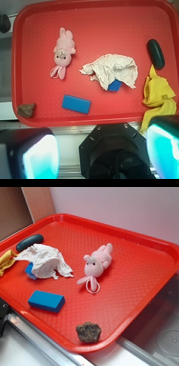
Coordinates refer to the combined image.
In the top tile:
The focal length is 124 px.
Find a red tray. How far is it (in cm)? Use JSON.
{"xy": [103, 16], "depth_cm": 29.9}
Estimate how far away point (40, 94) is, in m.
0.284
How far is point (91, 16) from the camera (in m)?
0.298
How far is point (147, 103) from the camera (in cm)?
27.2
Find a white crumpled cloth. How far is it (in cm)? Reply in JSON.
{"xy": [112, 69], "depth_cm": 25.1}
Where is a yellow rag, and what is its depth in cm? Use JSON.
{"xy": [158, 97], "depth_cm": 27.4}
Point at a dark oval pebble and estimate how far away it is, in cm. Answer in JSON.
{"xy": [155, 53], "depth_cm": 27.8}
